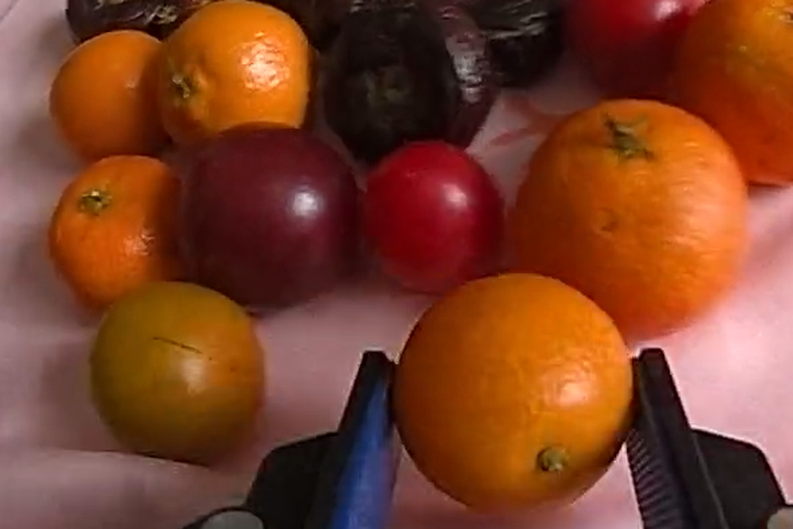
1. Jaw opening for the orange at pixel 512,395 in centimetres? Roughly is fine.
3 cm
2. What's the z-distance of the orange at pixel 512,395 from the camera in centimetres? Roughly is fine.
10 cm
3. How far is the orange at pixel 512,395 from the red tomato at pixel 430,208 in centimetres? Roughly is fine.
6 cm
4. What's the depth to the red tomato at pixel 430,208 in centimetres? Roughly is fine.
16 cm
